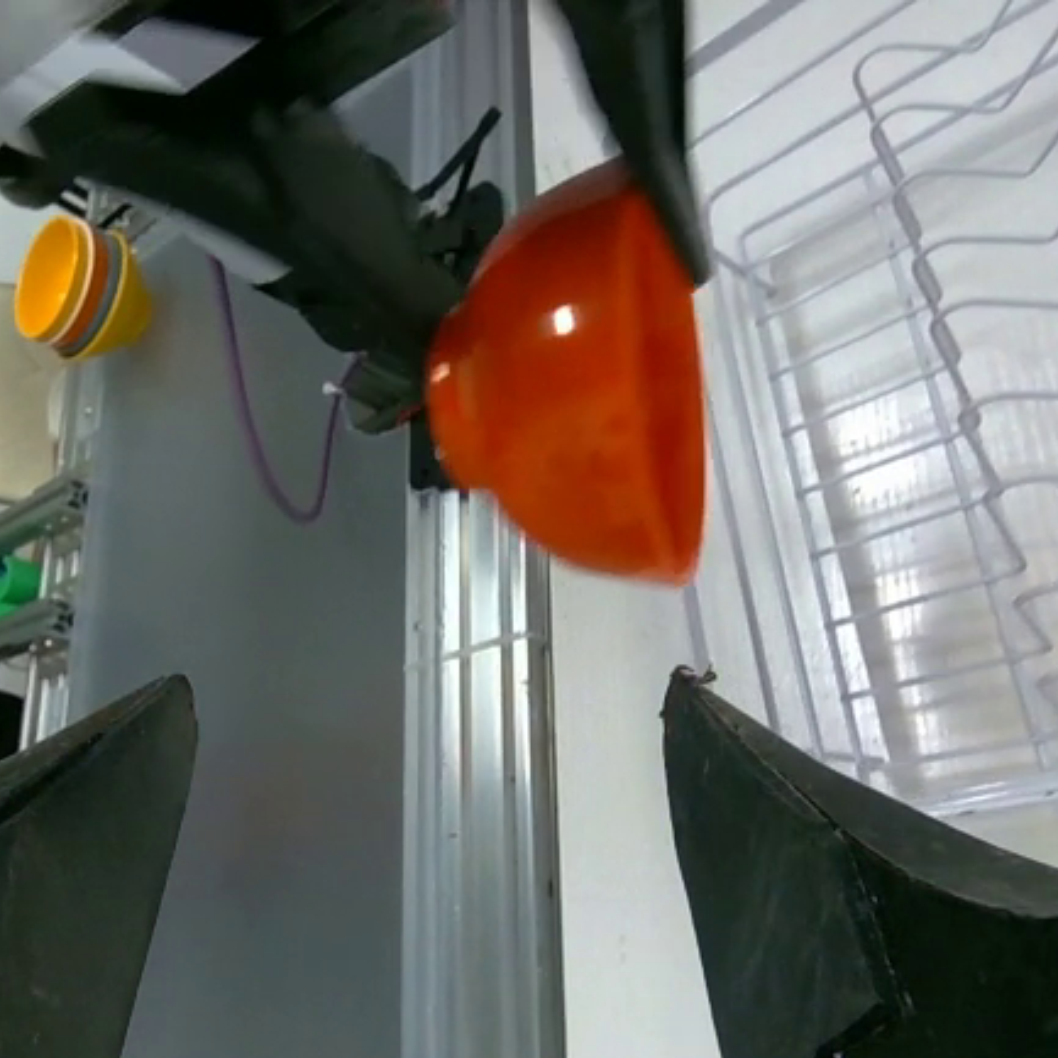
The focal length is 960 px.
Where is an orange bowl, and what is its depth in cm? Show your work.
Location: (568, 355)
Endpoints: (565, 184), (565, 558)
Span in the image = 558 − 184 = 374 px
Real span ≈ 8.7 cm
Distance from the camera = focal length × real span ÷ span in the image = 960 × 8.7 ÷ 374 = 22.3 cm
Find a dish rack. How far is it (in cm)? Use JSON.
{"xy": [963, 304], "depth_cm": 40.0}
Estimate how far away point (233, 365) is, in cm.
78.0
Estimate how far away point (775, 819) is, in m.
0.095
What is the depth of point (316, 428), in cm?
68.6
